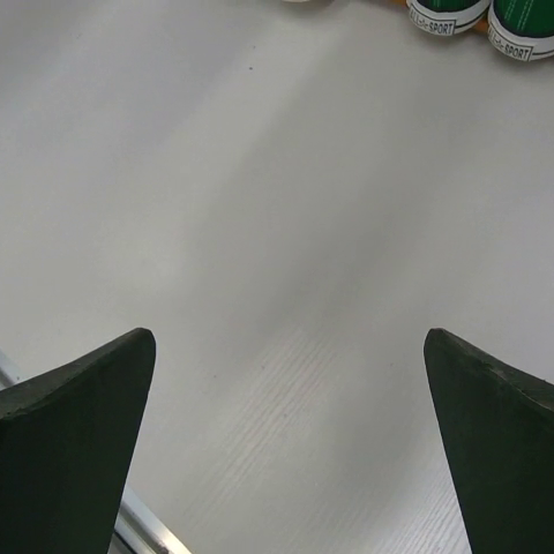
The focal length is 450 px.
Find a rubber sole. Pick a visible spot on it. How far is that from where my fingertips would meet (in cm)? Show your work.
Where the fingertips would meet: at (288, 342), depth ≈ 14.9 cm
Rubber sole: at (442, 23), depth ≈ 34.6 cm
Ahead = object depth − fingertip depth = 34.6 − 14.9 = 19.7 cm
Right of the fingertips ≈ 11.4 cm
Down from the fingertips ≈ -21.9 cm
Distance = √(ahead² + right² + down²) = √(19.7² + 11.4² + (-21.9)²) = 31.6 cm
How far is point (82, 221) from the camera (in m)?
0.40
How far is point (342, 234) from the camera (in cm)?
35.3
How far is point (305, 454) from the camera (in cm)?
31.3
